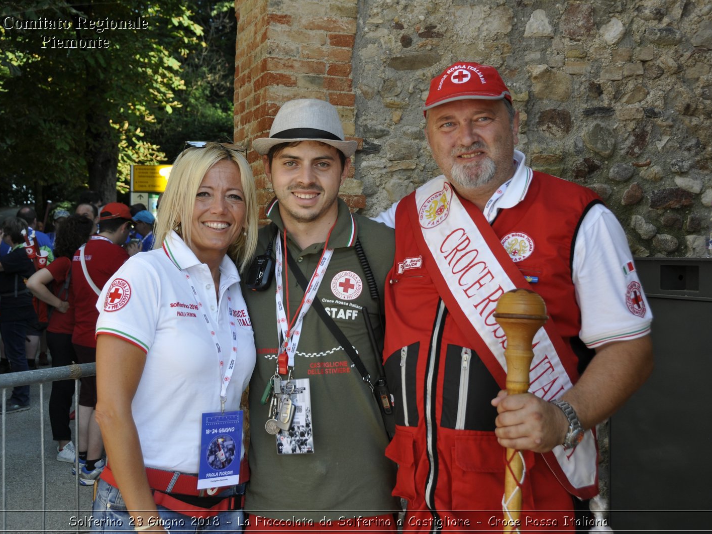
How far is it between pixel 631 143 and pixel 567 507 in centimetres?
259

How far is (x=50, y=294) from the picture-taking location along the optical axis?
6116 mm

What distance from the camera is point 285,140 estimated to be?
2.49 m

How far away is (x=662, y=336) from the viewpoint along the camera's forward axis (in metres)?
3.34

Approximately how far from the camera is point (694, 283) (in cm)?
326

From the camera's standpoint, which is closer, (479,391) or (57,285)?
(479,391)

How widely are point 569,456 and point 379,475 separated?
0.65 meters

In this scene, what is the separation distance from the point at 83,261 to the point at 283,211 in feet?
11.7

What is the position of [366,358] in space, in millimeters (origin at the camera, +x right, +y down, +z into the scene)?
(35, 325, 2406)

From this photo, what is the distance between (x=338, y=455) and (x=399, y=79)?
8.10ft

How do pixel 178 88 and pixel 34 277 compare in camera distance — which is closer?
pixel 34 277

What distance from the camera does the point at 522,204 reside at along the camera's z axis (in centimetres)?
225

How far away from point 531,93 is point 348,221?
6.61 ft

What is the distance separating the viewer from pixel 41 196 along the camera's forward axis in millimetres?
22600

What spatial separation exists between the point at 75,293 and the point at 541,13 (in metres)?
4.14

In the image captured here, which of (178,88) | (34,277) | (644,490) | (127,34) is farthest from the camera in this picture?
(178,88)

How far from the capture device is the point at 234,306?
241 centimetres

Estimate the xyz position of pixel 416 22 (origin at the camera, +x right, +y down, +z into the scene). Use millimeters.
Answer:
(357, -1451, 4018)

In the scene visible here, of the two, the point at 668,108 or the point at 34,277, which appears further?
the point at 34,277

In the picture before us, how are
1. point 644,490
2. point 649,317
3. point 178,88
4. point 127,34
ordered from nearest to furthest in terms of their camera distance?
point 649,317, point 644,490, point 127,34, point 178,88

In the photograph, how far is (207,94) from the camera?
23.0 m

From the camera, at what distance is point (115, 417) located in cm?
194

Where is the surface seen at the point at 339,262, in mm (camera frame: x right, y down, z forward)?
(-60, -17, 2523)
